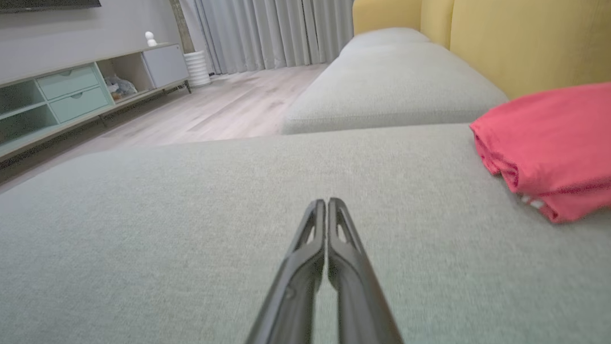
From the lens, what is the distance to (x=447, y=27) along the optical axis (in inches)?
55.68

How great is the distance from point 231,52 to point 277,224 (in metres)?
4.094

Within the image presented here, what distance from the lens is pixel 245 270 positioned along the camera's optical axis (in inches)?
8.43

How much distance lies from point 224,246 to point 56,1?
278.2cm

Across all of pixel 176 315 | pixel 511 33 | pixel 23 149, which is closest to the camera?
pixel 176 315

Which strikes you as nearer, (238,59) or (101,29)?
(101,29)

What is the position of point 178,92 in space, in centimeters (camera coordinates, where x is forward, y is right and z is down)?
(324.2, -140.4, -88.3)

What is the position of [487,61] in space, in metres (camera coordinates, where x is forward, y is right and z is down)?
(0.828, 0.554, -0.338)

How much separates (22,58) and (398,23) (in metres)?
2.837

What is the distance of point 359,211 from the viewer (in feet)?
0.810

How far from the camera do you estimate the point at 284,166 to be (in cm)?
34.6

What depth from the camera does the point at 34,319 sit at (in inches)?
8.50

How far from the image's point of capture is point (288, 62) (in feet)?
12.305

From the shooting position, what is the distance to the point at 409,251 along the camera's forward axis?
7.90 inches

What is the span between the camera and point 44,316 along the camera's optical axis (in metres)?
0.216

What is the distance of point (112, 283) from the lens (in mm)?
230

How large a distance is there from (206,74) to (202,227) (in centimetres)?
349.5

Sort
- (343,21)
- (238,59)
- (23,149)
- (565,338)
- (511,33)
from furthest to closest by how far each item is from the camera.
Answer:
(238,59) > (343,21) > (23,149) > (511,33) > (565,338)

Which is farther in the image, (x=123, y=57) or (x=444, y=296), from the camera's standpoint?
(x=123, y=57)

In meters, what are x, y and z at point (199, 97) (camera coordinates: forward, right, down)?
(2.856, -1.034, -0.730)

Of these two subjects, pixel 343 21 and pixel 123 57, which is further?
pixel 343 21

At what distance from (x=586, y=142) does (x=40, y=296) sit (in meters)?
0.480

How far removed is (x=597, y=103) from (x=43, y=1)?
114.16 inches
